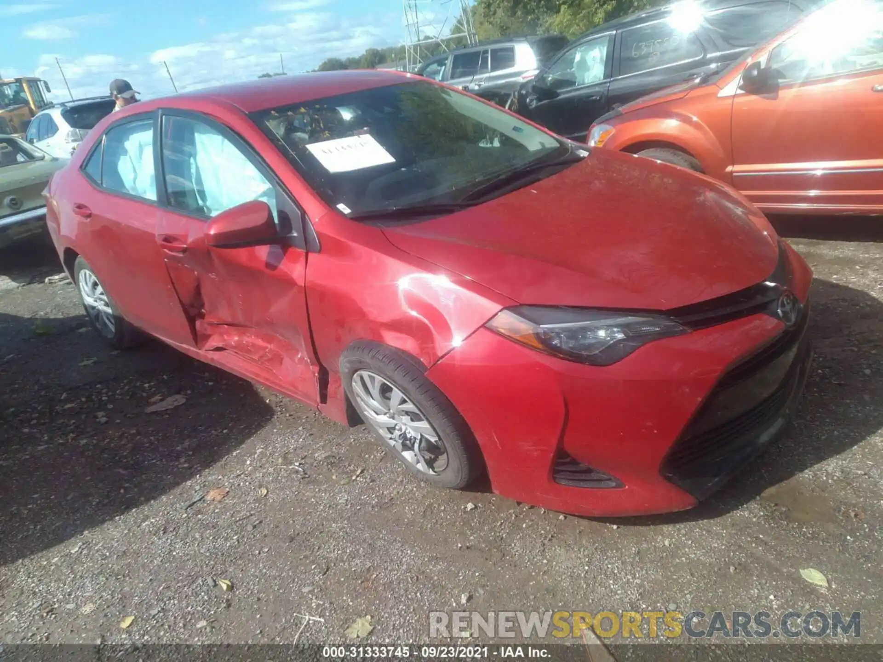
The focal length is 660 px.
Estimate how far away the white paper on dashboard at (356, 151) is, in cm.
289.5
